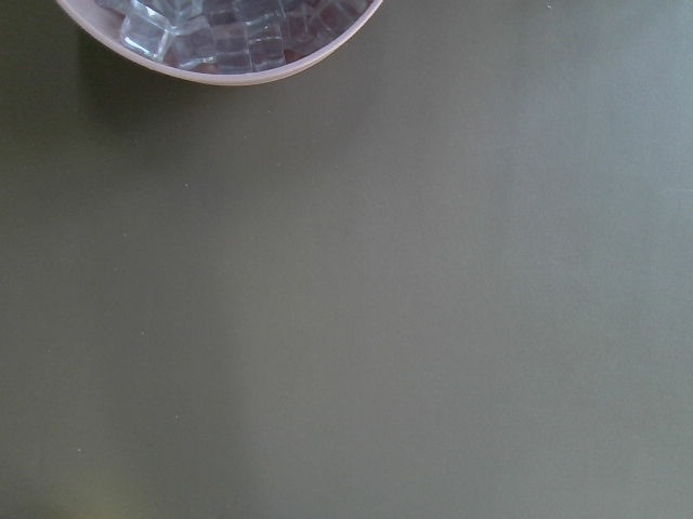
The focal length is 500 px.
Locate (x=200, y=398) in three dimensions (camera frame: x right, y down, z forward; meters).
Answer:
(-0.105, 0.100, 0.356)

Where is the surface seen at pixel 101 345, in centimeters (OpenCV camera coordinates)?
(-17.1, 6.1, 34.7)

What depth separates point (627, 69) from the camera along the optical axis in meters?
0.363

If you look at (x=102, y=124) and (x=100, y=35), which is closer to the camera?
(x=100, y=35)

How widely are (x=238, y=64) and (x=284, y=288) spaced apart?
150mm

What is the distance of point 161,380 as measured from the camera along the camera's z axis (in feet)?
1.157

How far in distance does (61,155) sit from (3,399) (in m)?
0.173

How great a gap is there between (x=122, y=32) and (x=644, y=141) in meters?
0.356

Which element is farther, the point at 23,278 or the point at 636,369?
the point at 636,369

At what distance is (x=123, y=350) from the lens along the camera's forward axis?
0.348 m

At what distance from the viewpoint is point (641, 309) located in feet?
1.248

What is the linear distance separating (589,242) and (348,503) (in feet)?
0.868

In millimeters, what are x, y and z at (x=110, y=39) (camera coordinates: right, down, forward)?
(-118, -109, 250)

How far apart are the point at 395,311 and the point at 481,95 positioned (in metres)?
0.166

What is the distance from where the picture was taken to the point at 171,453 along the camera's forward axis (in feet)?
1.174

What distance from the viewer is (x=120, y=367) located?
349mm

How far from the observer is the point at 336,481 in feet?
1.215

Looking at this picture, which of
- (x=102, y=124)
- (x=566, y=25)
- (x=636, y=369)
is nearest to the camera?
(x=102, y=124)

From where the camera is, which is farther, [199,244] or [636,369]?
[636,369]

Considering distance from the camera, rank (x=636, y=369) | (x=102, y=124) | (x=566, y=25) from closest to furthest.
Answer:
(x=102, y=124), (x=566, y=25), (x=636, y=369)

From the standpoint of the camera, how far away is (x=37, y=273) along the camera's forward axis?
1.112ft

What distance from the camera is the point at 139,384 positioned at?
0.351 meters

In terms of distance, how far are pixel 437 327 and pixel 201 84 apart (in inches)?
9.33
